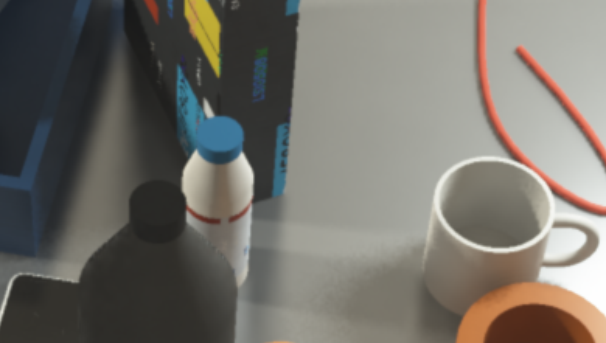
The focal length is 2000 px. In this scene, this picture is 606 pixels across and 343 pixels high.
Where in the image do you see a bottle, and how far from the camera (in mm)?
[221, 191], 1299 mm

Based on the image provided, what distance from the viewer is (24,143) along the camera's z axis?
1455mm

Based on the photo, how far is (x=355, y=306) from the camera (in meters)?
1.384

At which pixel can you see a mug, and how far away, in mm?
(493, 219), 1422 mm

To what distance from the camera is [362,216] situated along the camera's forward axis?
143.5cm

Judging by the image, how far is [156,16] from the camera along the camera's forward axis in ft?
4.688
